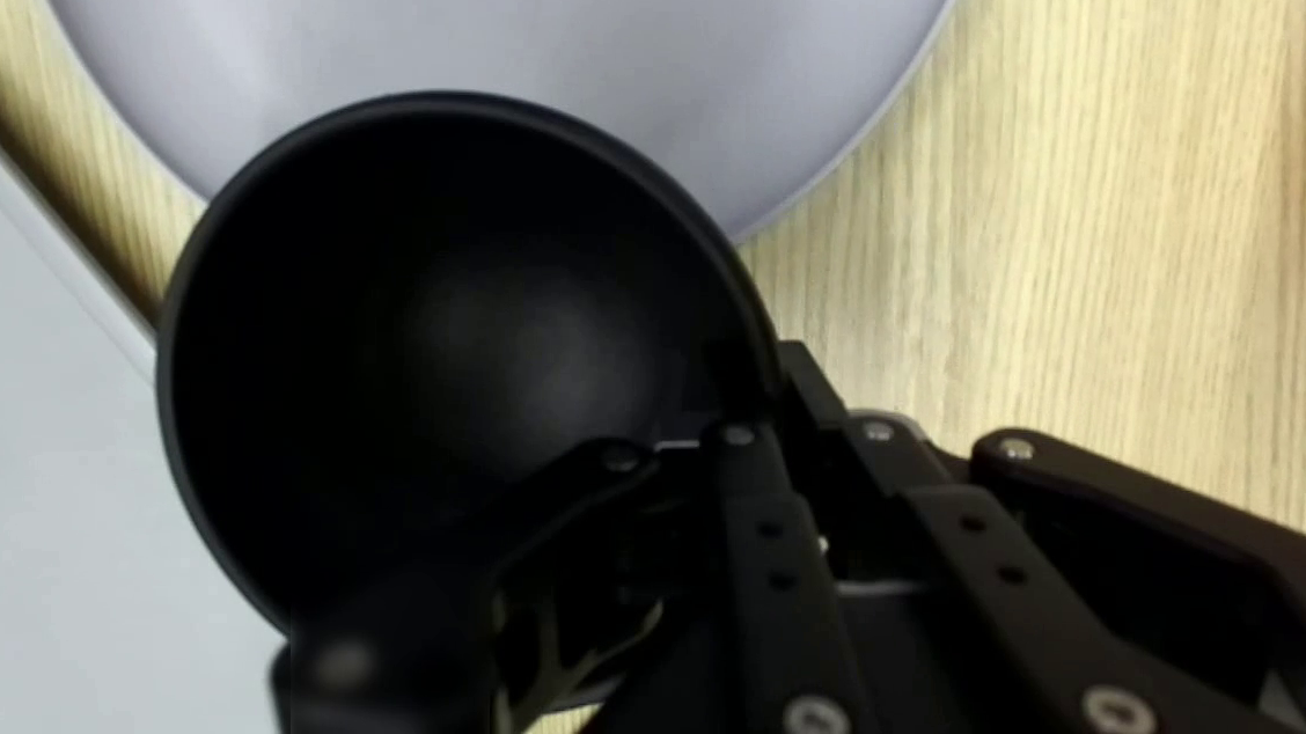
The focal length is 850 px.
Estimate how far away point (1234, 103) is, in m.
0.22
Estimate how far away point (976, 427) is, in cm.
24.3
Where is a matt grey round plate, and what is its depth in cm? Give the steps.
Pixel: (713, 23)
Edge pixels: (88, 69), (910, 69)
Span in the image = 910 - 88 = 822 px
Actual span: about 22.9 cm
Distance from the camera = focal length * actual span / span in the image = 850 * 22.9 / 822 = 23.7 cm
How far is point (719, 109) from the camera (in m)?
0.23
